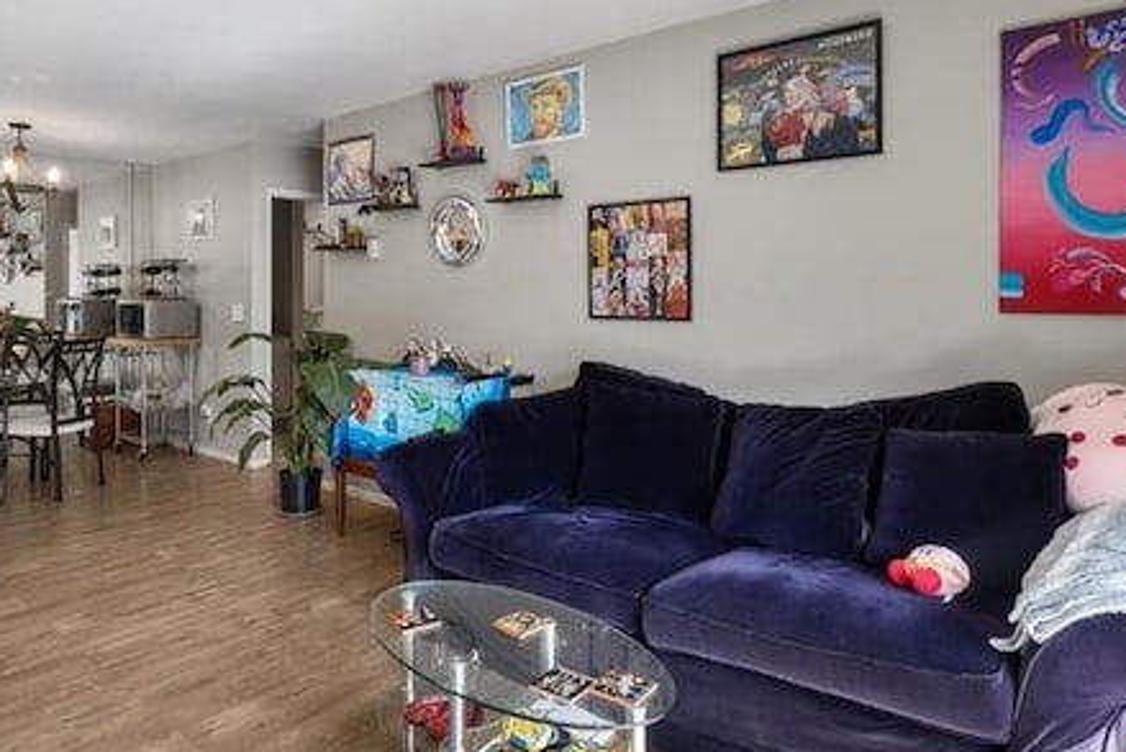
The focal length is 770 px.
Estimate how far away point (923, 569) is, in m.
2.006
